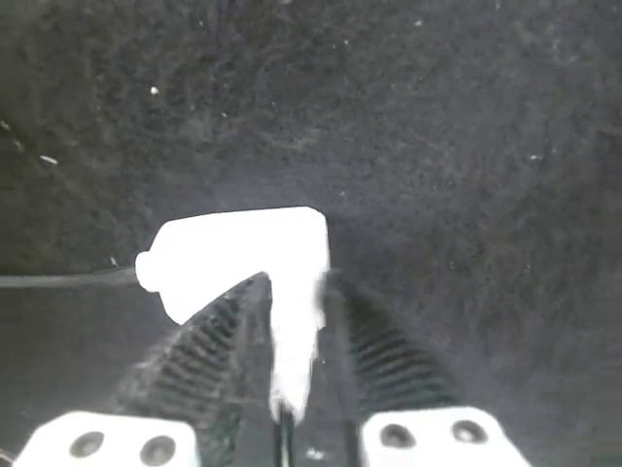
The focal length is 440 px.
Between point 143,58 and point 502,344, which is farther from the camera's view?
point 502,344

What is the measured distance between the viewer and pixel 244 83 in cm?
11.3

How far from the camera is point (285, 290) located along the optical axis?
130 millimetres

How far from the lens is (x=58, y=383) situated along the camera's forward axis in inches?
6.88

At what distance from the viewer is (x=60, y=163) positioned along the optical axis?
12.8cm

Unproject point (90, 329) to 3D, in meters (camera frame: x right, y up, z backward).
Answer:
(-0.077, -0.037, -0.159)

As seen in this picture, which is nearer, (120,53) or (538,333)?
(120,53)

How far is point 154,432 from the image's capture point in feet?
0.24

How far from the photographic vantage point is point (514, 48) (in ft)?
0.34

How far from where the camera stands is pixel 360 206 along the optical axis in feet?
0.42

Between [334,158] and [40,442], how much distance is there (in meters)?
0.09

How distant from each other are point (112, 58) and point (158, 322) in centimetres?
8.8

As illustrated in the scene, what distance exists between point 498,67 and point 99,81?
10.0cm

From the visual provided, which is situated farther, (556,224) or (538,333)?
(538,333)

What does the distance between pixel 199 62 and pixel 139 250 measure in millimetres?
63

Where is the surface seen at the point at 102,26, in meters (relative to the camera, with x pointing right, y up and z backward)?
(-0.049, 0.048, -0.107)

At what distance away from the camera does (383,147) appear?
11.9 cm

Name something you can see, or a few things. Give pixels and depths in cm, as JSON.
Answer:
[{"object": "white two-prong plug", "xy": [238, 255], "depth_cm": 13.1}]
